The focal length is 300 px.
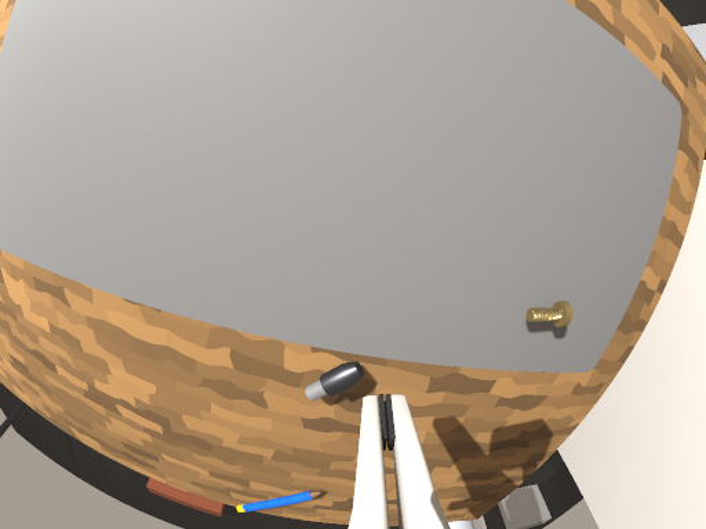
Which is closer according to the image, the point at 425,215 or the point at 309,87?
the point at 309,87

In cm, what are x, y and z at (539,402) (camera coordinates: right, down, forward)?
(14.6, 10.8, 18.7)

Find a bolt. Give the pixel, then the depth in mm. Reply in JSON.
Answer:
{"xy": [555, 314], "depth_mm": 143}

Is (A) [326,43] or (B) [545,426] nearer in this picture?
(A) [326,43]

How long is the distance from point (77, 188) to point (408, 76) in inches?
7.37

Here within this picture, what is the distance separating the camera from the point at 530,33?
0.323 feet

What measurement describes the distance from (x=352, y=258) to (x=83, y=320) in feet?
0.647

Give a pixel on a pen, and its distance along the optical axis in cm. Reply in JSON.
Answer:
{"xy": [279, 502], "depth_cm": 22.1}

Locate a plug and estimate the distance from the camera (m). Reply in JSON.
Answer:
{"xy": [335, 380], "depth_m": 0.151}

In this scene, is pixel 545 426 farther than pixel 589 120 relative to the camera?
Yes

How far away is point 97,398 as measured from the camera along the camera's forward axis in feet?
0.599

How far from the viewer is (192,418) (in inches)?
7.21

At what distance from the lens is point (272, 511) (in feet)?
0.807

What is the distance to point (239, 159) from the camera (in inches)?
4.77

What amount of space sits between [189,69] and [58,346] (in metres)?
0.244

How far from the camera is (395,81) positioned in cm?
11.1

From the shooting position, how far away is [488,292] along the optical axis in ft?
0.487

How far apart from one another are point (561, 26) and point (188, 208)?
21.4cm

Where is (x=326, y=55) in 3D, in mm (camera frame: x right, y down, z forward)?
(-11, -88, 106)

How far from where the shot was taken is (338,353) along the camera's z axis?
160 millimetres
